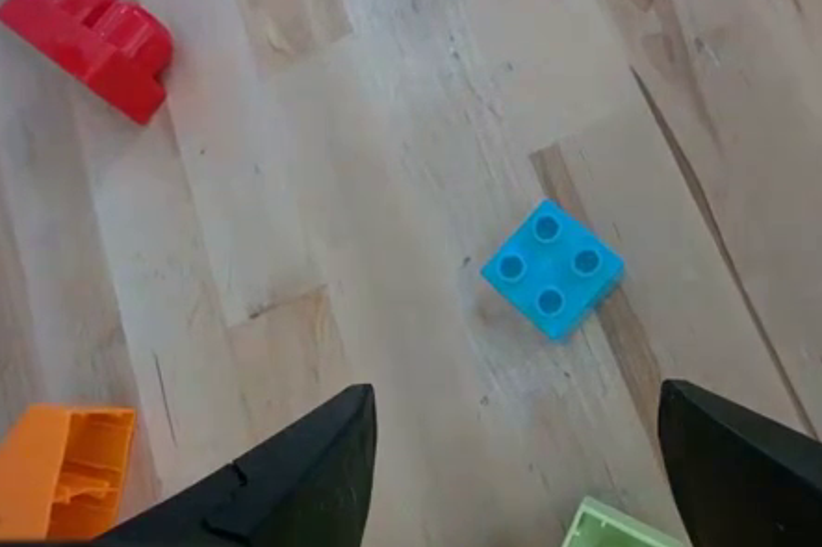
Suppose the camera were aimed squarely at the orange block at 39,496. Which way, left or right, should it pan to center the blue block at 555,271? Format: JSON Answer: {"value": "right"}
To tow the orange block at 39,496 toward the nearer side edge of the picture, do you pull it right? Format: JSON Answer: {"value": "no"}
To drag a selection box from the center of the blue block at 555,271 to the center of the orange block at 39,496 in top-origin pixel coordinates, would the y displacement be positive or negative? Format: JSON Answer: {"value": "positive"}
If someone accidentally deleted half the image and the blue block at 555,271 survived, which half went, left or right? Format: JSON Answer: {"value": "left"}
